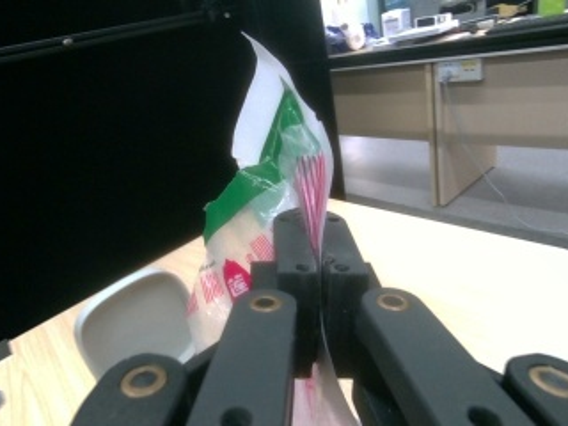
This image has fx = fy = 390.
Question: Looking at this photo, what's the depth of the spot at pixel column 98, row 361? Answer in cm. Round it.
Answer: 23 cm

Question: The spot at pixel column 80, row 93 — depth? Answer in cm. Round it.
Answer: 109 cm

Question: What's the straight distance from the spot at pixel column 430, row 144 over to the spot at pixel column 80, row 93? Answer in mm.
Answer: 1417 mm

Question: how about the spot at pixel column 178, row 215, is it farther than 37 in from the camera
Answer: yes

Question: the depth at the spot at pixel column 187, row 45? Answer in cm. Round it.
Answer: 125 cm

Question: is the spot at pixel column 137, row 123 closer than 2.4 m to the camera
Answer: yes

